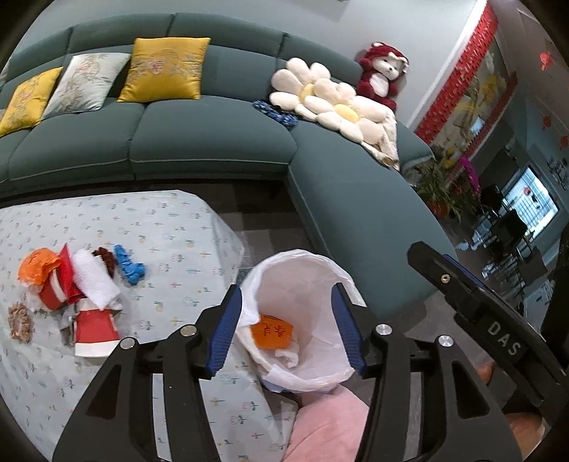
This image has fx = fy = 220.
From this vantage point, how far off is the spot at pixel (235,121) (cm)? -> 84.0 cm.
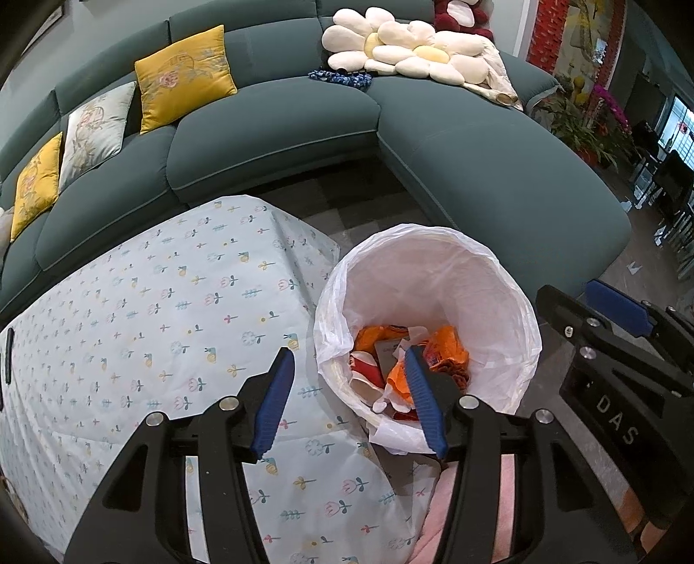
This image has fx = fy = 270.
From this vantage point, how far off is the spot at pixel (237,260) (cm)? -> 33.1 cm.
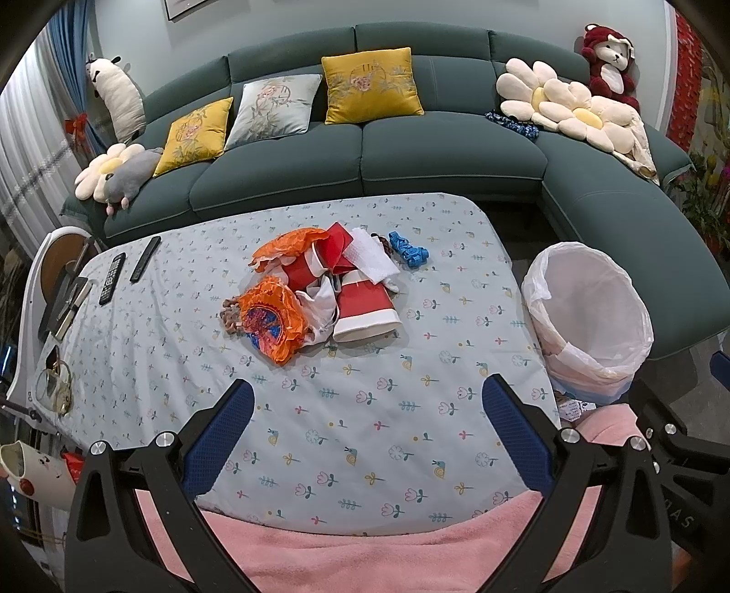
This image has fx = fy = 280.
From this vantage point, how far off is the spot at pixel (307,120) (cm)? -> 102.1 cm.
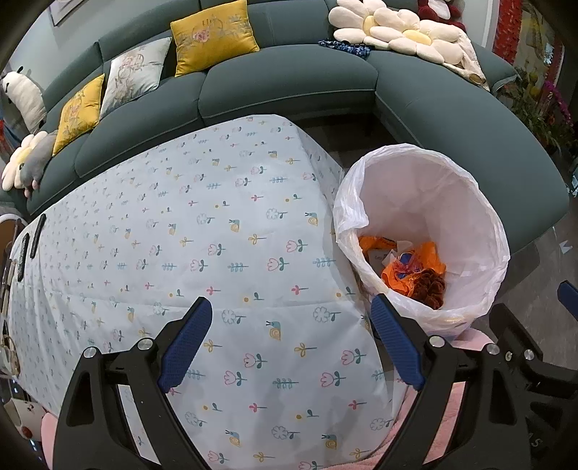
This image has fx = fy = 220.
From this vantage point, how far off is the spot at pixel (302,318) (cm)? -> 21.3 cm.
